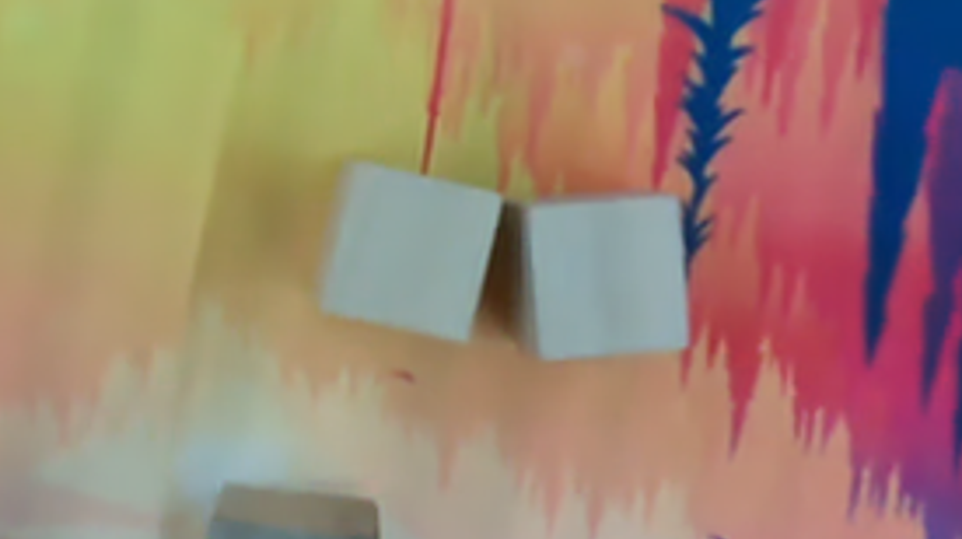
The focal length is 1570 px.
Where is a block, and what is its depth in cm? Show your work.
Position in the image: (418, 222)
Edge pixels: (329, 234), (486, 270)
Apparent size = √((486 - 329)² + (270 - 234)²) = 161 px
Physical size ≈ 3.1 cm
Distance = focal length × physical size / apparent size = 1570 × 3.1 / 161 = 30.2 cm
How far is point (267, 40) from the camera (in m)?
0.33
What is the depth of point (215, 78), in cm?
33.1
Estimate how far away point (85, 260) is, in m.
0.33
